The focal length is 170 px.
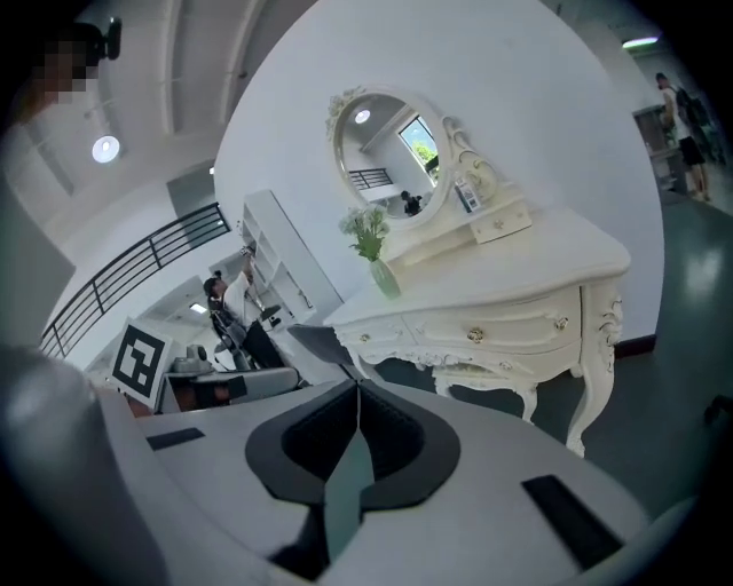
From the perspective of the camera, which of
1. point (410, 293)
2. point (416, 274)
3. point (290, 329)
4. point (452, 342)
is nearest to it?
point (452, 342)

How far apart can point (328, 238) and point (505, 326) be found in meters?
1.121

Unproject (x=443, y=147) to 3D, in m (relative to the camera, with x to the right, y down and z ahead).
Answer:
(0.270, -0.503, 0.448)

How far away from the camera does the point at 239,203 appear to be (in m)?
1.845

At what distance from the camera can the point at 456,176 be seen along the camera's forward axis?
435 millimetres

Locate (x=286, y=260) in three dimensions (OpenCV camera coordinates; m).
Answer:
(-0.612, -0.279, 1.295)

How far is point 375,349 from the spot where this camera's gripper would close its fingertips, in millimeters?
592

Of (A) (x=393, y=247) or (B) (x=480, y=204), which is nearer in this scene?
(B) (x=480, y=204)

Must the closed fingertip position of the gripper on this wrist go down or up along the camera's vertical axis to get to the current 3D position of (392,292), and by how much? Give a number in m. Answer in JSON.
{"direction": "up", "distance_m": 0.062}

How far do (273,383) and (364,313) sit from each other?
0.441m

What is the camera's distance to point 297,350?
4.007ft

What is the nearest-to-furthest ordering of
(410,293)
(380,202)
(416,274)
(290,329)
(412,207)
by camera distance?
1. (410,293)
2. (416,274)
3. (412,207)
4. (380,202)
5. (290,329)

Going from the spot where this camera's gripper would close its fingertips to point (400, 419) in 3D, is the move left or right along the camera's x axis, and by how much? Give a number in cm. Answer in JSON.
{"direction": "right", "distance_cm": 2.4}

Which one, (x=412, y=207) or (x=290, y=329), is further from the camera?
(x=290, y=329)

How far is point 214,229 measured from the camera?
264.5 cm

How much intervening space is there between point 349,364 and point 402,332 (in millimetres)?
623

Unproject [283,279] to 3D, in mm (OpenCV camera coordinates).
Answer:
(-946, -184, 1921)

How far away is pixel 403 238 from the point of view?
2.458ft

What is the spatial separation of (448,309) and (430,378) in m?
0.972

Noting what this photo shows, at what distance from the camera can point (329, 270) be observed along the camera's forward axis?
1.373 m

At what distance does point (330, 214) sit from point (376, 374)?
3.282 feet

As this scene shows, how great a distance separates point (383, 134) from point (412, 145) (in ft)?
0.485

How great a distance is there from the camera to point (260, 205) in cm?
121.8

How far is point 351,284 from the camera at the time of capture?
1.286m

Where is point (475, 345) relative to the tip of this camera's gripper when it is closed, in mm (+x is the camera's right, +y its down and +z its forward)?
(261, 60, 239)

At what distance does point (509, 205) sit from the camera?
1.168 ft
